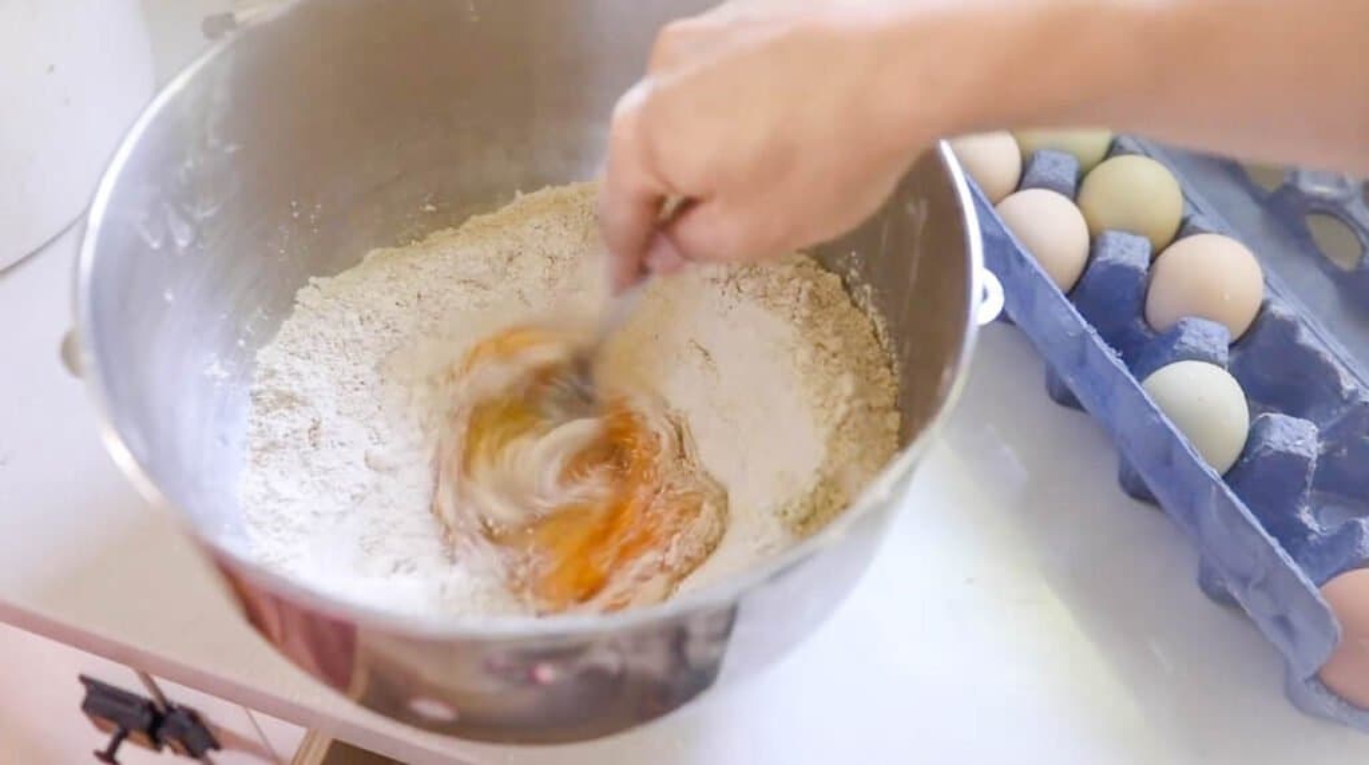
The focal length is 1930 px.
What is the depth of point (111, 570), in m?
0.711
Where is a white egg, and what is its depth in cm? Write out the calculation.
Position in the image: (1203, 408)
Opposite edges: (1166, 365), (1239, 456)
Size in pixels = √((1239 - 1166)² + (456 - 365)²) = 117 px
True size ≈ 4.3 cm
Depth = focal length × true size / size in pixels = 1930 × 4.3 / 117 = 70.9 cm
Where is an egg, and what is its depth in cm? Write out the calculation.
Position in the image: (1205, 284)
Opposite edges: (1149, 289), (1264, 281)
Size in pixels = √((1264 - 1149)² + (289 - 281)²) = 115 px
True size ≈ 4.6 cm
Depth = focal length × true size / size in pixels = 1930 × 4.6 / 115 = 77.2 cm
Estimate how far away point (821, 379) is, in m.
0.753
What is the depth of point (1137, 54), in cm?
56.5
